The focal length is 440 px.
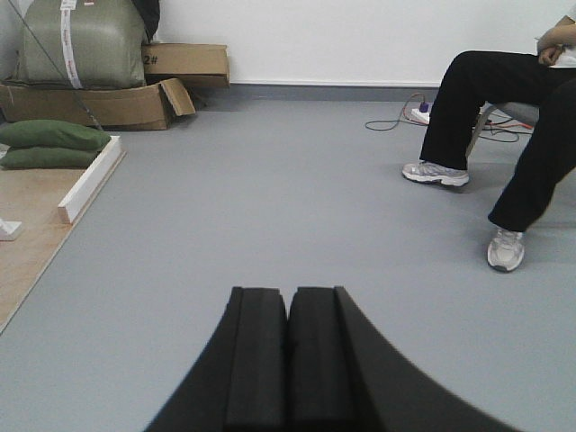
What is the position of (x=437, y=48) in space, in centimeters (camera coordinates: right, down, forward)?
(93.6, -95.6, 280.3)

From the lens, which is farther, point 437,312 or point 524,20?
point 524,20

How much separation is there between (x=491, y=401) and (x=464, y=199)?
1.01 metres

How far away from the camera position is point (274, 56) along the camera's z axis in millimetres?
2846

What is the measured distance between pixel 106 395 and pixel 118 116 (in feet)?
5.55

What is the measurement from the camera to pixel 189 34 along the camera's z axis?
2.78 metres

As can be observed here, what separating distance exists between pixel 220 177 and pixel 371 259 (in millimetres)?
829

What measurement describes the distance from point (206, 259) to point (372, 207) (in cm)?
72.7

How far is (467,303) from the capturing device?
4.556 ft

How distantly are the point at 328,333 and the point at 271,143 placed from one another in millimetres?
2299

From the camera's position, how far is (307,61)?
2861 mm

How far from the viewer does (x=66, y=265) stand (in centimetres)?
149.5

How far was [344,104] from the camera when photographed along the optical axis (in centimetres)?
293.7

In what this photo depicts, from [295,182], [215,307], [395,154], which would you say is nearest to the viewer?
[215,307]

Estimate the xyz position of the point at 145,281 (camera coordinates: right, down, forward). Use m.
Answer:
(-0.458, 0.258, 1.440)

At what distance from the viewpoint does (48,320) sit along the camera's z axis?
1289 mm

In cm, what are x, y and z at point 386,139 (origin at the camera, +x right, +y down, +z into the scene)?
(54.5, -34.3, 246.6)

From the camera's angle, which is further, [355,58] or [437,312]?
[355,58]

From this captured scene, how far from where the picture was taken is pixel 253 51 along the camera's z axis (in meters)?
2.83

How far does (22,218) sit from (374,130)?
1.80 metres

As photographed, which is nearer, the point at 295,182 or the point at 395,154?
the point at 295,182

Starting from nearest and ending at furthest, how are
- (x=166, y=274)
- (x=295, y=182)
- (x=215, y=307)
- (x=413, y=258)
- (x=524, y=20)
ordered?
(x=215, y=307)
(x=166, y=274)
(x=413, y=258)
(x=295, y=182)
(x=524, y=20)

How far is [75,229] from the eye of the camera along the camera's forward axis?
5.498ft
